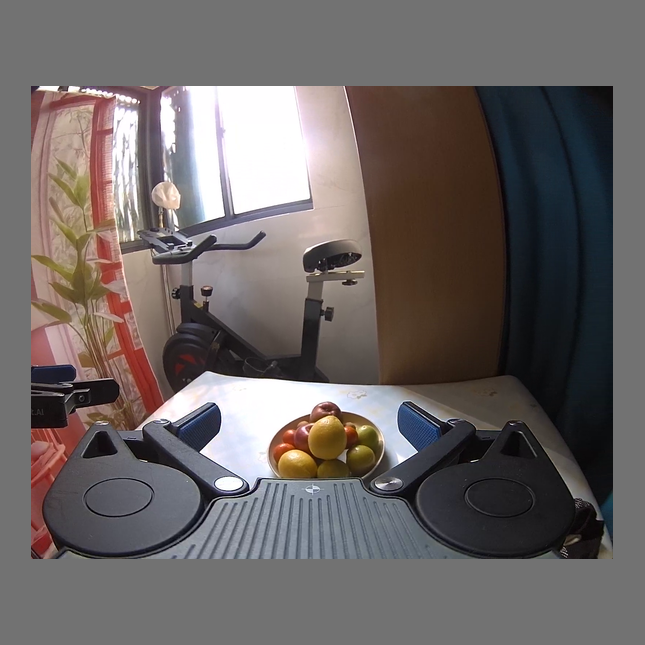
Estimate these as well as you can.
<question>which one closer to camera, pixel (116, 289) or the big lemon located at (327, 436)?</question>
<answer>The big lemon located at (327, 436) is nearer.</answer>
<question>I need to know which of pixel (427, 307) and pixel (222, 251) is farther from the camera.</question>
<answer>Looks like pixel (222, 251).</answer>
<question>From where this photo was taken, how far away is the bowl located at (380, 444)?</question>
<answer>Somewhere near 40.6 centimeters.</answer>
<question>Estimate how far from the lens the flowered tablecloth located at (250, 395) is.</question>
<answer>Close to 65.5 centimeters.</answer>
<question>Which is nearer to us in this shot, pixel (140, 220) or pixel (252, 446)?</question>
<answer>It's pixel (252, 446).</answer>
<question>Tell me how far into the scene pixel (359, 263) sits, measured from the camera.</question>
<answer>That's 116.9 centimeters.</answer>
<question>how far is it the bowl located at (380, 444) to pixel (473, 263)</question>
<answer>approx 41.8 centimeters</answer>
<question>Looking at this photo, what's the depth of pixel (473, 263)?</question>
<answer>I'd estimate 49.5 centimeters.</answer>
